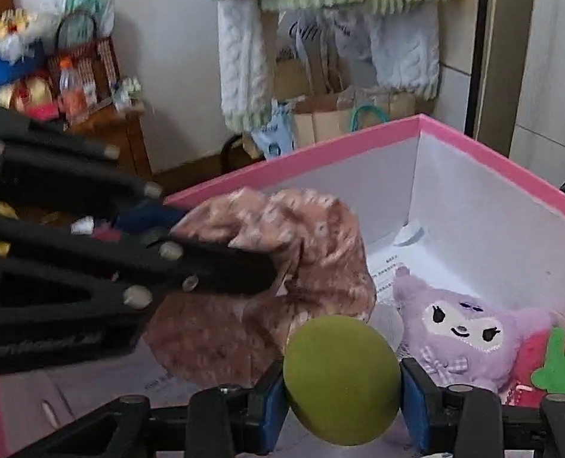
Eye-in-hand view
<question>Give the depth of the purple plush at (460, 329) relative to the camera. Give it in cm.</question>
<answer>22.5</answer>
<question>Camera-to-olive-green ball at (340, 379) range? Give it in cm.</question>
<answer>11.5</answer>
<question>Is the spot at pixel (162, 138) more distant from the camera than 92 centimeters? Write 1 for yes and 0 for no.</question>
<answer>1</answer>
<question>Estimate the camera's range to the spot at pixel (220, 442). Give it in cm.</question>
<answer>7.1</answer>
